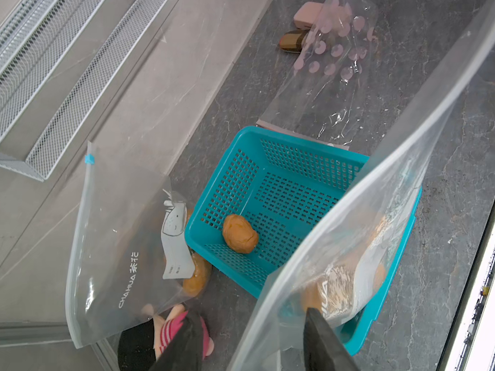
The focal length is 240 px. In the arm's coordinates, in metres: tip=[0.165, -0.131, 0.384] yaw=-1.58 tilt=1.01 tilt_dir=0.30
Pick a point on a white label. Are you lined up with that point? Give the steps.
White label: pixel (180, 267)
Where the gripper would land if lowered vertically: (253, 325)
Gap right in the picture ≈ -0.259 m
Gap up in the picture ≈ 0.077 m
Picture right, in the arm's axes = (cos(yaw), sin(yaw)) = (cos(-1.58), sin(-1.58)) = (-0.009, -1.000)
Picture up, in the arm's axes = (-sin(yaw), cos(yaw)) = (1.000, -0.009)
Move = gap right × picture right + gap up × picture up = -0.259 × (-0.009, -1.000) + 0.077 × (1.000, -0.009) = (0.079, 0.258) m
Target = tip + move = (0.165, -0.131) + (0.079, 0.258) = (0.244, 0.127) m
Length of the move = √(0.079² + 0.258²) = 0.270 m
Lined up (within 0.02 m)? 0.270 ≥ 0.02, so no
